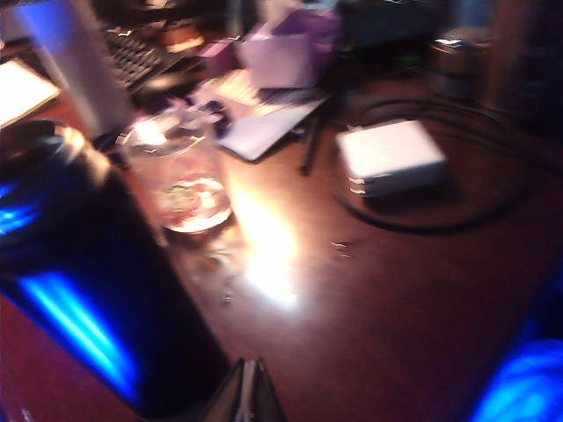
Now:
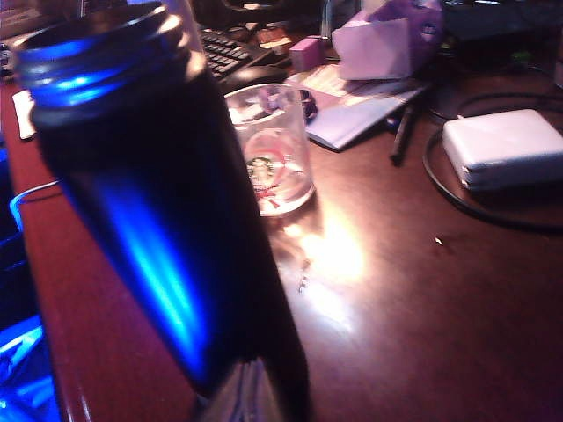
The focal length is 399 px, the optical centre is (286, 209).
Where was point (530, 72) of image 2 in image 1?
[417, 76]
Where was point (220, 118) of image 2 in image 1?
[130, 210]
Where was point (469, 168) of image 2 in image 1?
[363, 179]
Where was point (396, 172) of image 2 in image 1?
[305, 182]
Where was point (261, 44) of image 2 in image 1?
[173, 45]
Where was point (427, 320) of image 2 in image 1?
[331, 320]
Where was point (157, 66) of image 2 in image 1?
[71, 189]
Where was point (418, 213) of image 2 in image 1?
[323, 221]
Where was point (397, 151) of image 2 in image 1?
[305, 162]
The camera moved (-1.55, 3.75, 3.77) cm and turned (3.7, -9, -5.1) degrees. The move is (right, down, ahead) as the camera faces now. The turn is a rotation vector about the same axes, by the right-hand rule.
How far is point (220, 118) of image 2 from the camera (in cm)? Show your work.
Same point in image 1: (130, 210)
Lens distortion: small
Corrected for the turn = (130, 210) rotated by (-3.7, 9, 5.1) degrees = (198, 225)
Parallax in y = 225 - 118 = 107 px
Pixels from centre = 225 - 209 = 16 px
Depth = (focal length * move down - pixels from centre * move ahead) / parallax = (399 * 3.75 - 16 * 3.77) / 107 = (1496.25 - 60.32) / 107 = 1435.93 / 107 = 13.4 cm
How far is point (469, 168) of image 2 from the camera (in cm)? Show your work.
Same point in image 1: (363, 179)
Lens distortion: small
Corrected for the turn = (363, 179) rotated by (-3.7, 9, 5.1) degrees = (432, 214)
Parallax in y = 214 - 168 = 46 px
Pixels from centre = 214 - 209 = 5 px
Depth = (focal length * move down - pixels from centre * move ahead) / parallax = (399 * 3.75 - 5 * 3.77) / 46 = (1496.25 - 18.85) / 46 = 1477.4 / 46 = 32.1 cm
